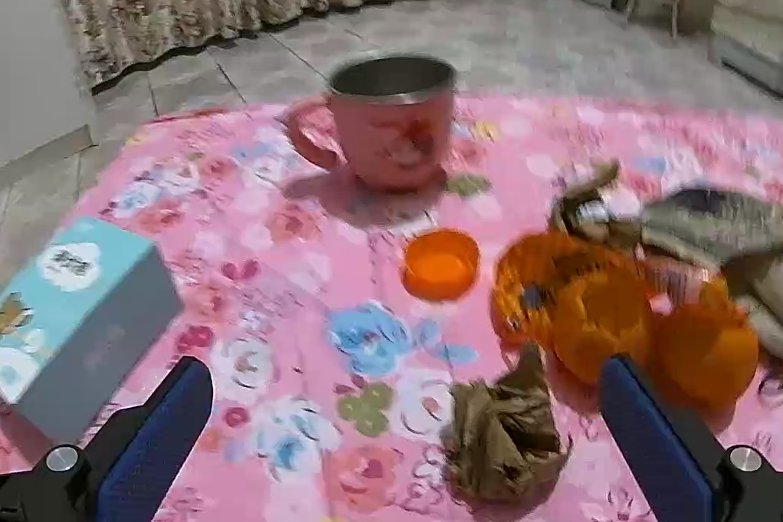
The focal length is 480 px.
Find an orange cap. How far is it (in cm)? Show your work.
Pixel: (442, 262)
Edge pixels: (400, 265), (479, 265)
Span in pixels = 479 - 400 = 79 px
Real span: about 4.1 cm
Distance from the camera = focal length * real span / span in pixels = 480 * 4.1 / 79 = 24.9 cm
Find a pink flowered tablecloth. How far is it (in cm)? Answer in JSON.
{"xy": [327, 508], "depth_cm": 15.5}
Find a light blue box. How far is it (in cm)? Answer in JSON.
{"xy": [71, 316], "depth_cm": 16.9}
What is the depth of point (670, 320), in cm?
16.5
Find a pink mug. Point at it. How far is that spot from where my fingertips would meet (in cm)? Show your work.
Where the fingertips would meet: pixel (401, 351), depth: about 13.1 cm
Pink mug: pixel (394, 131), depth: about 25.9 cm
Ahead = object depth - fingertip depth = 25.9 - 13.1 = 12.8 cm
Right of the fingertips: about -0.4 cm
Down from the fingertips: about -8.8 cm
Distance = sqrt(ahead^2 + right^2 + down^2) = sqrt(12.8^2 + (-0.4)^2 + (-8.8)^2) = 15.5 cm
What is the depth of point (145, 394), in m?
0.19
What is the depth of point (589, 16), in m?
2.20
